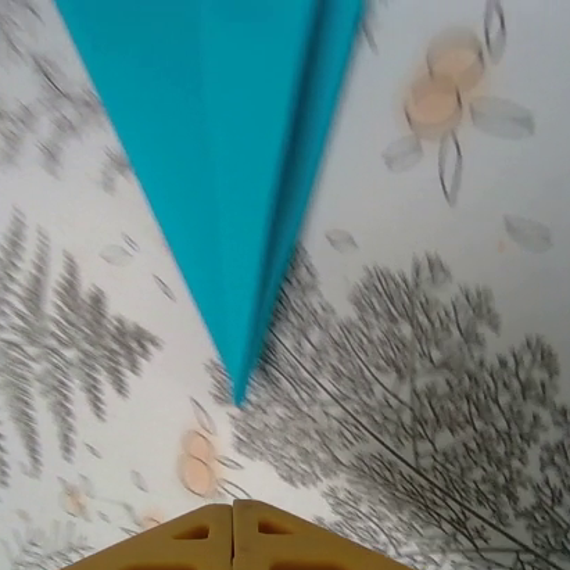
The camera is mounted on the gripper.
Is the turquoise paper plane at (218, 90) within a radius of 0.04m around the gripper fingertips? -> no
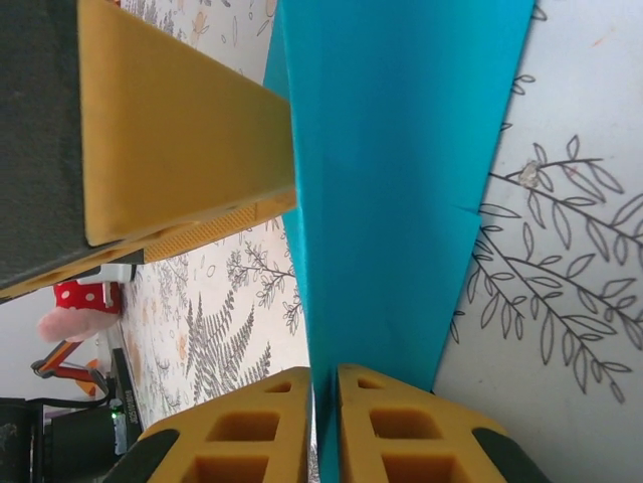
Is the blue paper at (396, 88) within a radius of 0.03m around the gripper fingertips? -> no
